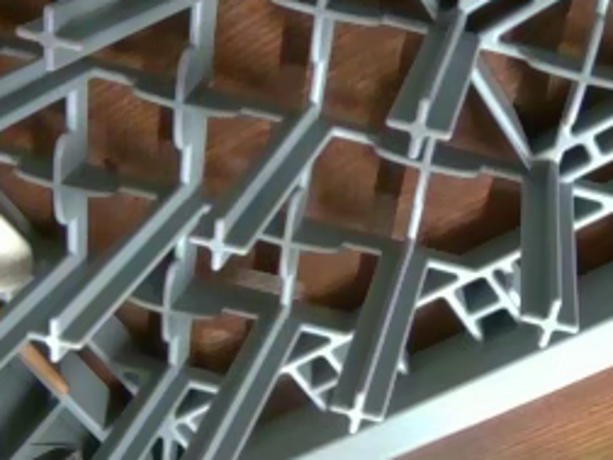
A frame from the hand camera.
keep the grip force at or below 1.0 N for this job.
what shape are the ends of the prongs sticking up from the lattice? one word cross
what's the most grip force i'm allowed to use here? the most grip force you can use is 1.0 N.
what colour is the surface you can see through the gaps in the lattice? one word brown
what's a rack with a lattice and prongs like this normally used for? it's normally used to hold or support things while letting air or water pass through.
Estimate the camera's range to the rack lattice at <424, 86>. Measure in cm. 16.8 centimeters
At what distance from the camera does point <263, 356> appear? Measure in cm. 25.8 centimeters
